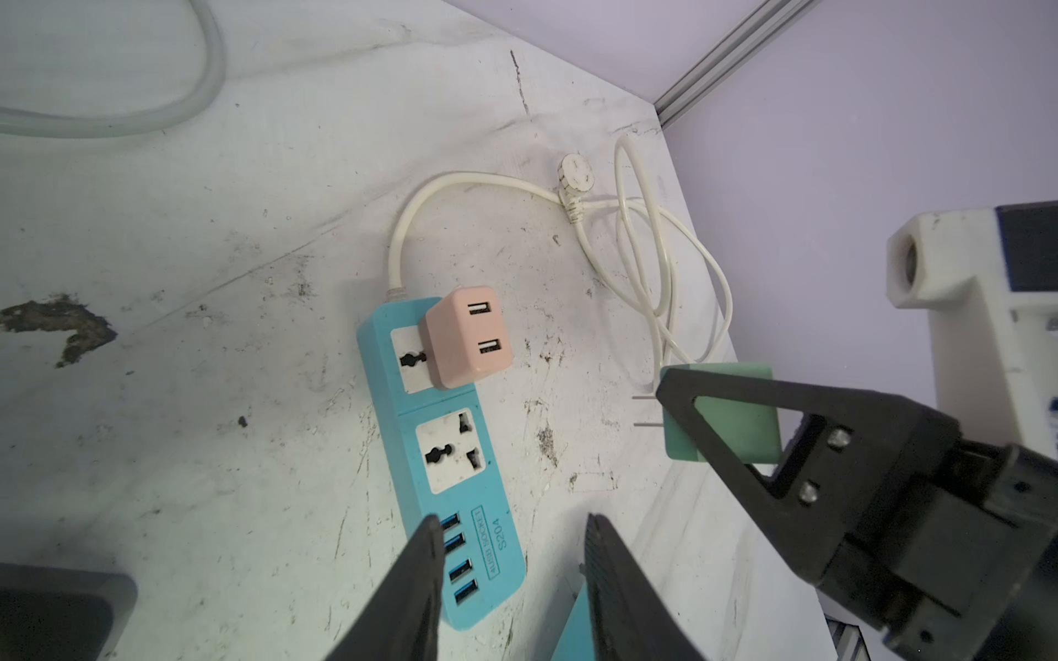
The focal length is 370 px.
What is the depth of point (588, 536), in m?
0.094
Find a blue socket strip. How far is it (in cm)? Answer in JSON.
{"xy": [452, 457], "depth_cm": 20.0}
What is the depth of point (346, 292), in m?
0.222
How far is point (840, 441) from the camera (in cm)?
12.9
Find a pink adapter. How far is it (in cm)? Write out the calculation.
Pixel: (467, 338)
Opposite edges: (452, 291), (477, 380)
Size in the image = √((477 − 452)² + (380 − 291)²) = 92 px
True size ≈ 4.1 cm
Distance from the camera = focal length × true size / size in the image = 370 × 4.1 / 92 = 16.5 cm
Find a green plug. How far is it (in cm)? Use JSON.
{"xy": [738, 423], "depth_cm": 15.9}
